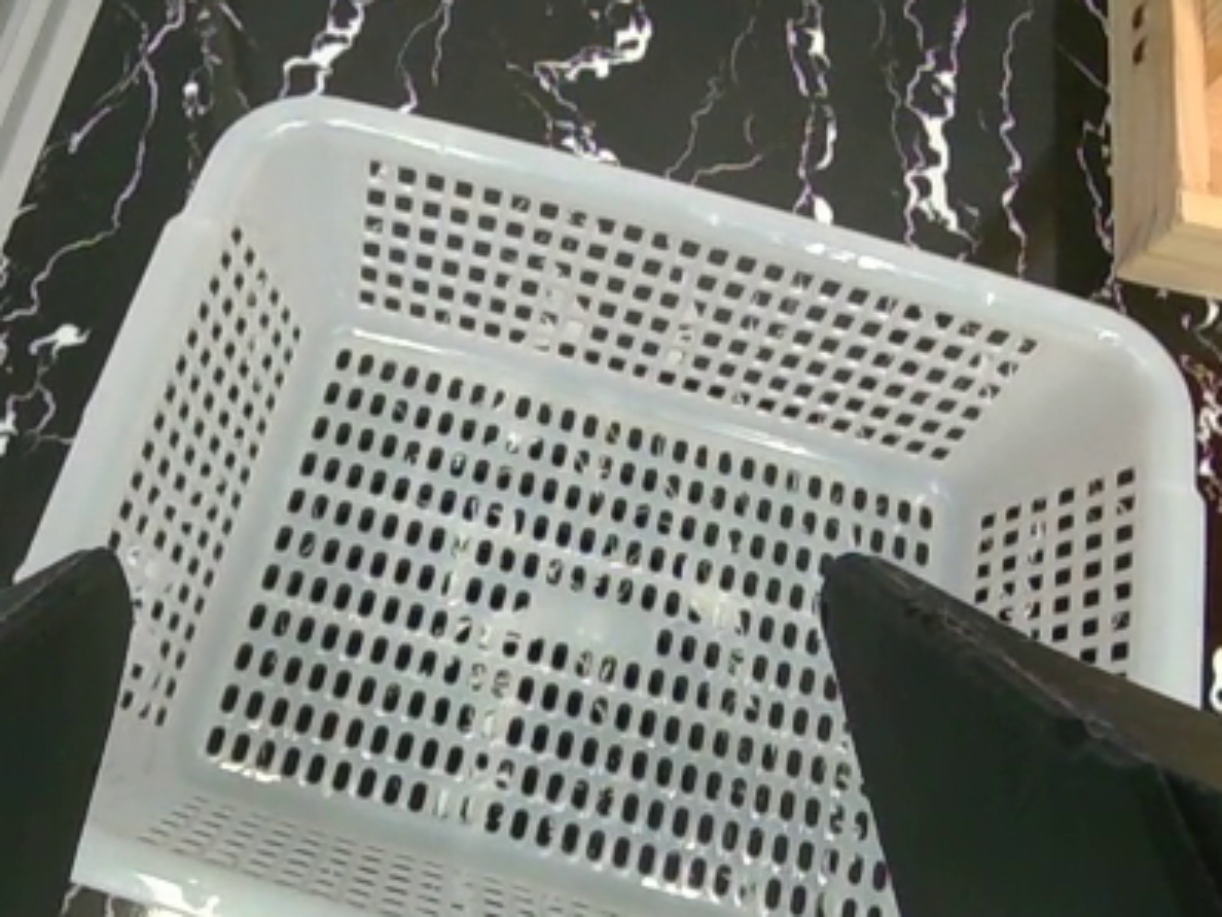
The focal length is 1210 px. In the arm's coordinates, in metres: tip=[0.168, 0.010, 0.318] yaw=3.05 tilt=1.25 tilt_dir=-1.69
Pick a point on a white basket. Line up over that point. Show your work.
White basket: pixel (479, 449)
Spot straight below the gripper: (422, 797)
Error right in the picture ≈ 0.020 m
Error up in the picture ≈ 0.135 m
Picture right, in the arm's axes = (cos(yaw), sin(yaw)) = (cos(3.05), sin(3.05)) = (-0.996, 0.091)
Picture up, in the arm's axes = (-sin(yaw), cos(yaw)) = (-0.091, -0.996)
Move = error right × picture right + error up × picture up = 0.020 × (-0.996, 0.091) + 0.135 × (-0.091, -0.996) = (-0.032, -0.133) m
Goal = tip + move = (0.168, 0.010) + (-0.032, -0.133) = (0.136, -0.123) m
Distance to move = √((-0.032)² + (-0.133)²) = 0.137 m
Lined up to begin with (within 0.02 m)? 0.137 ≥ 0.02, so no
